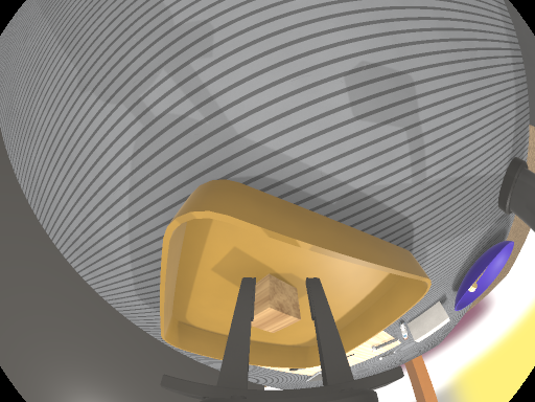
How far in the gripper's pointing direction does the tray seen at x=259, y=257 lie beyond the fingertips? A rough figure will do. Answer: Around 5 cm to go.
How much up or down, in gripper terms, separates the jaws' aim from the cube seen at x=275, y=305? A rough figure will do. Answer: Should be 5 cm down.
What about the block seen at x=428, y=322, within 50 cm of the jaw tips? Answer: Yep
to reach the tray seen at x=259, y=257 do the jaws go right? Answer: Nope
How far should I advance the hand so its fingertips are level with the bowl seen at x=475, y=270? A rough figure will do. Answer: Still 3 cm.
gripper-frame offset to the surface at x=288, y=313? A rough figure will do. Answer: The move is 1 cm right, 6 cm down and 1 cm forward.
Should the end effector go left or right so it's aligned with the bowl seen at x=475, y=270? Answer: Should be right.
